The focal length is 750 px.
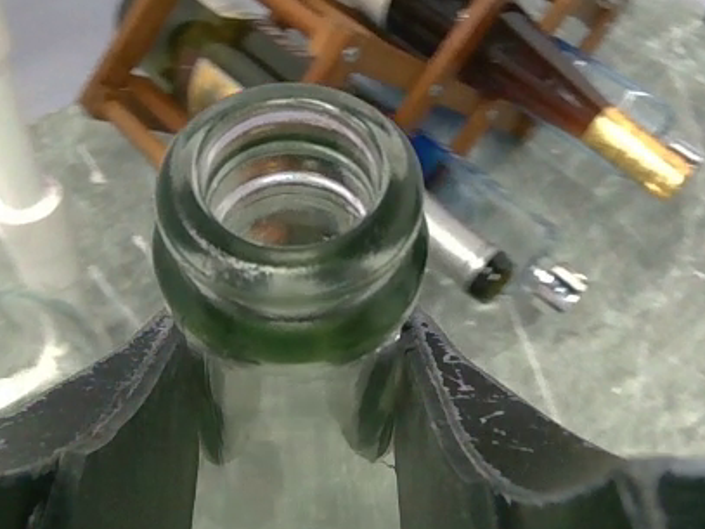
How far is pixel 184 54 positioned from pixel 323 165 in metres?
0.345

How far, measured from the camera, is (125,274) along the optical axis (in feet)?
1.784

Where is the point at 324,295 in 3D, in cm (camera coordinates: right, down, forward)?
(-0.4, 0.4, 9.8)

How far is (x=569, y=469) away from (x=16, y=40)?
2.040ft

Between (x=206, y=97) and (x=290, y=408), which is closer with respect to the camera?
(x=290, y=408)

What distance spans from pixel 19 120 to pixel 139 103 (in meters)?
0.116

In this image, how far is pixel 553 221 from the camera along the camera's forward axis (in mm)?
595

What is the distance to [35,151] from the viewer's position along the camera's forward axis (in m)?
0.338

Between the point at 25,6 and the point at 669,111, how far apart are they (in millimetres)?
547

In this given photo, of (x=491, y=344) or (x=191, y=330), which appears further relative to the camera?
(x=491, y=344)

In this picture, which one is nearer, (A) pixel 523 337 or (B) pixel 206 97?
(B) pixel 206 97

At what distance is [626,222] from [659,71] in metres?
0.199

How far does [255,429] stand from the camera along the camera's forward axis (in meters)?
0.126

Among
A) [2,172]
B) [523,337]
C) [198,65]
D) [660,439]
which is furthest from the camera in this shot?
[523,337]

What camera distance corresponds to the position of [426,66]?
441 millimetres

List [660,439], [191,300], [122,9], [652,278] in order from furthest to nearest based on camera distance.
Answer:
[652,278] → [660,439] → [122,9] → [191,300]

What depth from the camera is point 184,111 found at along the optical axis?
17.05 inches

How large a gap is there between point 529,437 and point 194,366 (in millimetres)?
58

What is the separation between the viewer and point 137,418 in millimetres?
87

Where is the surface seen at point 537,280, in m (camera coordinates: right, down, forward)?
(0.114, 0.009, 0.467)

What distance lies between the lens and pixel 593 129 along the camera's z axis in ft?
1.521

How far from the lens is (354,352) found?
108 millimetres

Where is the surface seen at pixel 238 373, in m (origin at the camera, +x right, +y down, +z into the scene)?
(-0.017, 0.016, 0.111)
